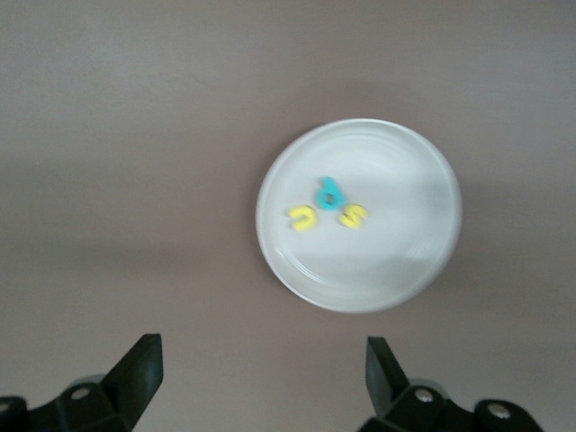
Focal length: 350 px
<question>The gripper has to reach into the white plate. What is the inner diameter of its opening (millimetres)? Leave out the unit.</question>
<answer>189</answer>
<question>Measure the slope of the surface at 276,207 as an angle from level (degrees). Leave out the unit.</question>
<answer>20</answer>
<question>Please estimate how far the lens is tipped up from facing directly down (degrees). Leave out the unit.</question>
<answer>15</answer>
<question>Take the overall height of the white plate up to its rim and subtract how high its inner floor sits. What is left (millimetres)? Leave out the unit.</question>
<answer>17</answer>
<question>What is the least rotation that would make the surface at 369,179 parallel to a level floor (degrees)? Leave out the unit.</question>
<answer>0</answer>
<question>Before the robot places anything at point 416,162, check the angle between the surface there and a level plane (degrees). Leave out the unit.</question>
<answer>26</answer>
